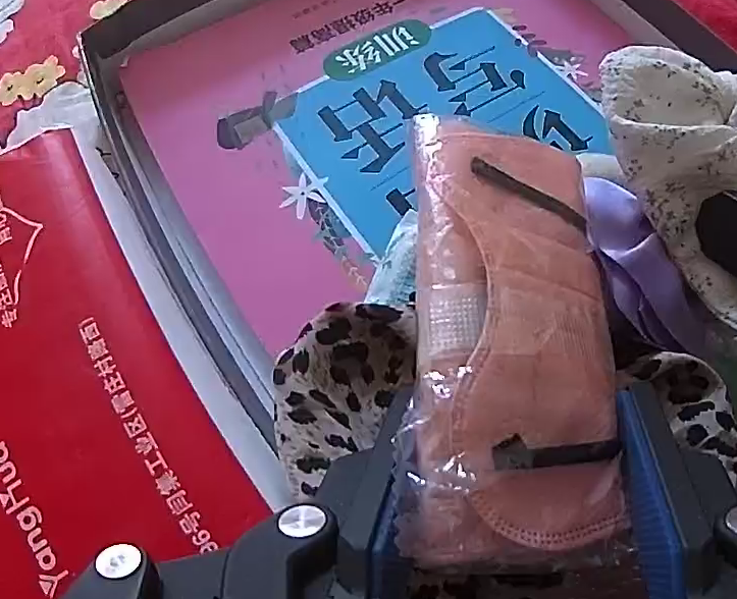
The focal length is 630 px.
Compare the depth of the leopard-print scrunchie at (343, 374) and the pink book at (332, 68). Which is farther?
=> That would be the pink book.
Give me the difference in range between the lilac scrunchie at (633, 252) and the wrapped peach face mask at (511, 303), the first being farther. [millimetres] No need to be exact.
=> 32 millimeters more distance.
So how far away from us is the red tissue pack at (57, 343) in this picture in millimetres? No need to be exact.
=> 122 millimeters or so.
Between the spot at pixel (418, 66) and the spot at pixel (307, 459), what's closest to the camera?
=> The spot at pixel (307, 459) is closest.
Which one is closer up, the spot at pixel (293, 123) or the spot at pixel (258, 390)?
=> The spot at pixel (258, 390) is nearer.
